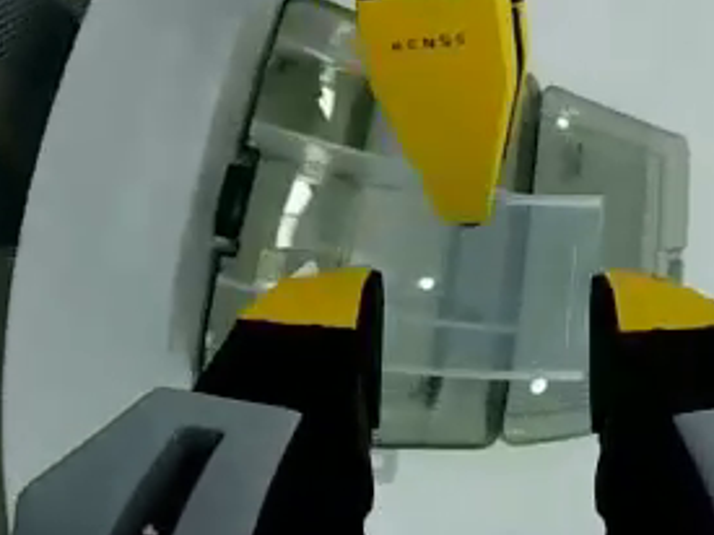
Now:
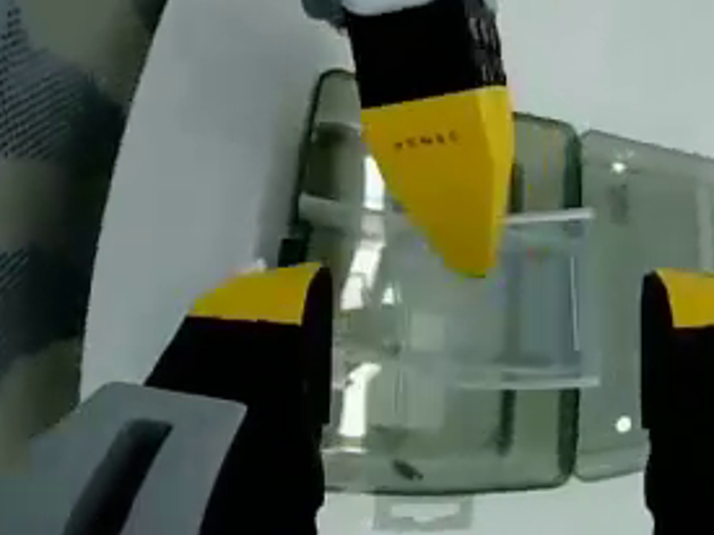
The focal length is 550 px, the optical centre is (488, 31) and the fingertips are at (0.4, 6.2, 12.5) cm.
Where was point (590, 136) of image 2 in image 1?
[550, 91]
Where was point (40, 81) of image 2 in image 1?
out of view
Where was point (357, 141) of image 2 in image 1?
[314, 69]
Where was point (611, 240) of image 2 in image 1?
[559, 201]
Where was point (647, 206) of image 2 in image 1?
[598, 170]
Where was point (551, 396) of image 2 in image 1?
[485, 353]
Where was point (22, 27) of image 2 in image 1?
out of view
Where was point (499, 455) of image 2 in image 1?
[426, 409]
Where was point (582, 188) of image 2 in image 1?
[538, 143]
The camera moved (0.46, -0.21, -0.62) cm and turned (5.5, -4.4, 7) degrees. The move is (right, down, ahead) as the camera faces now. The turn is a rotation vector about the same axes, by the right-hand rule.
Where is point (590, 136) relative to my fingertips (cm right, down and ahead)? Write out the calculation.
In image 1: (550, 91)
Lens distortion: too large to triangulate
Depth by eye ≈ 25.0 cm
Right of the camera ≈ 4.8 cm
Down from the camera ≈ 4.9 cm
Offset = (right, down, depth) - fingertips = (4.8, 4.9, 25.0) - (0.4, 6.2, 12.5) = (4.4, -1.3, 12.5) cm
If I closed now, would that point be between the fingertips? no
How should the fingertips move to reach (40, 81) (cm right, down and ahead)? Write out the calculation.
In image 1: out of view, so can't triangulate
Depth by eye ≈ 18.3 cm
Right of the camera ≈ -19.8 cm
Down from the camera ≈ 2.2 cm
Offset = (right, down, depth) - fingertips = (-19.8, 2.2, 18.3) - (0.4, 6.2, 12.5) = (-20.2, -4.0, 5.8) cm
If I closed now, would that point be between the fingertips? no
